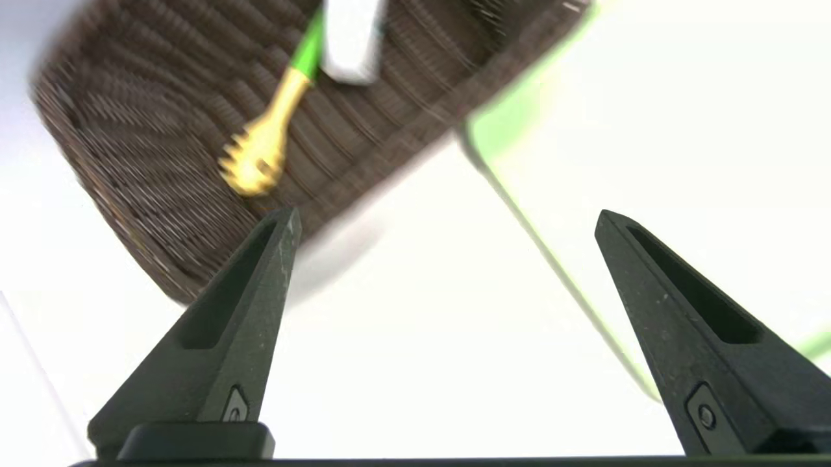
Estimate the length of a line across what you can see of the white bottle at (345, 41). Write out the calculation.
Real size ~ 3.8 cm
Opposite edges: (324, 40), (380, 43)
Size in the image = sqrt((380 - 324)**2 + (43 - 40)**2) = 56 px
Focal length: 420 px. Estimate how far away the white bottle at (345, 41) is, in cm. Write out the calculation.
Depth = focal length * real size / size in the image = 420 * 3.8 / 56 = 28.5 cm
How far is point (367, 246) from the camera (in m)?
0.328
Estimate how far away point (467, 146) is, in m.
0.313
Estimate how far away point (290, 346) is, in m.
0.337
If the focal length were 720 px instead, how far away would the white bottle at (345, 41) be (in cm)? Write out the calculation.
Depth = focal length * real size / size in the image = 720 * 3.8 / 56 = 48.9 cm
